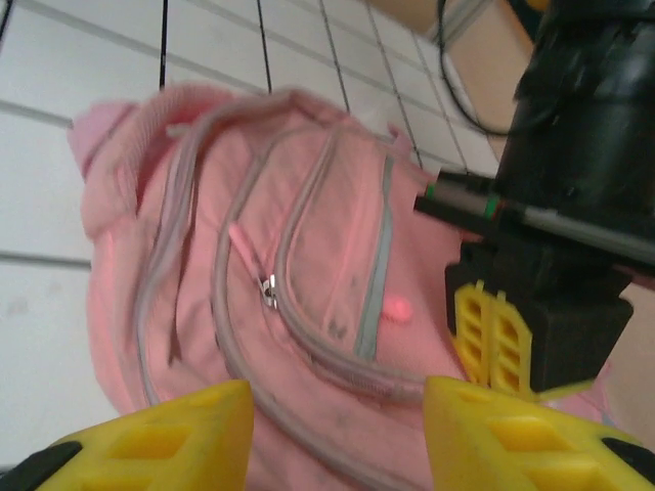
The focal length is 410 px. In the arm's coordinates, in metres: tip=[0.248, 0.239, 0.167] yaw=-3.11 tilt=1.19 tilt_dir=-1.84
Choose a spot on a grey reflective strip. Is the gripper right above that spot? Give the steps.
Grey reflective strip: pixel (366, 337)
Spot straight below the gripper: (152, 474)
Error right in the image ≈ 0.072 m
Error up in the image ≈ 0.059 m
Image right, in the arm's axes = (cos(yaw), sin(yaw)) = (cos(-3.11), sin(-3.11)) = (-1.000, -0.032)
Image up, in the arm's axes = (-sin(yaw), cos(yaw)) = (0.032, -1.000)
Move = error right × image right + error up × image up = 0.072 × (-1.000, -0.032) + 0.059 × (0.032, -1.000) = (-0.070, -0.061) m
Goal = tip + move = (0.248, 0.239) + (-0.070, -0.061) = (0.178, 0.178) m
Distance to move = √((-0.070)² + (-0.061)²) = 0.093 m
Lined up (within 0.02 m)? 0.093 ≥ 0.02, so no
